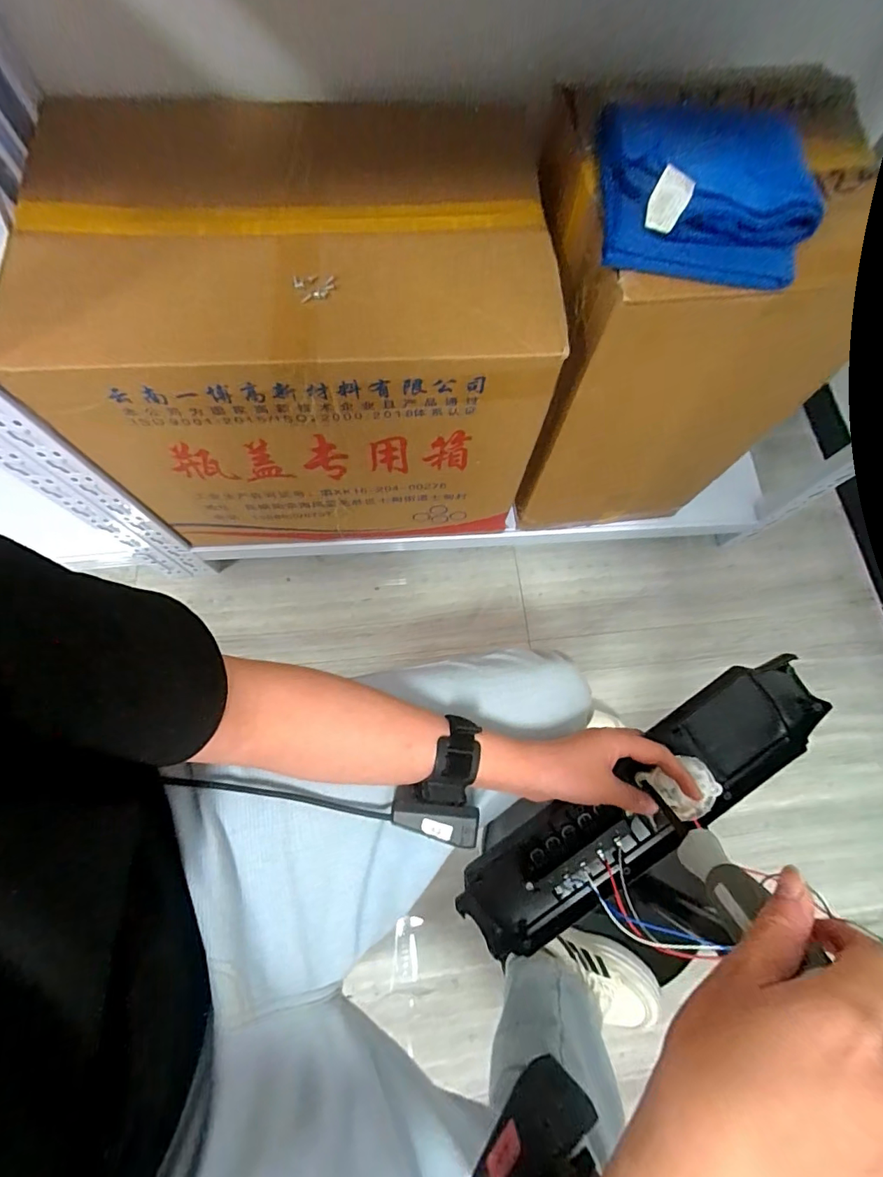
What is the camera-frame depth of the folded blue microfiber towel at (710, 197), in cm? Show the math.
Edge pixels: (599, 198), (824, 198)
Physical size across the view ≈ 19.7 cm
Apparent size = 824 − 599 = 225 px
Focal length ≈ 490 px
Depth = focal length × physical size ÷ apparent size = 490 × 19.7 ÷ 225 = 42.9 cm
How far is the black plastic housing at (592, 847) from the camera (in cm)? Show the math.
Edge pixels: (460, 915), (800, 677)
Physical size across the view ≈ 37.3 cm
Apparent size = √((800 − 460)² + (915 − 677)²) = 415 px
Depth = focal length × physical size ÷ apparent size = 490 × 37.3 ÷ 415 = 44.0 cm
